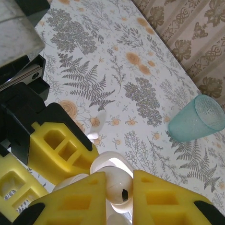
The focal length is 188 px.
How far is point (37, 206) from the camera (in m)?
0.061
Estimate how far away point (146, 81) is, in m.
0.467
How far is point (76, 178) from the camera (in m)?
0.102
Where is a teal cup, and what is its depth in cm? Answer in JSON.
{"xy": [197, 120], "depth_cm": 33.3}
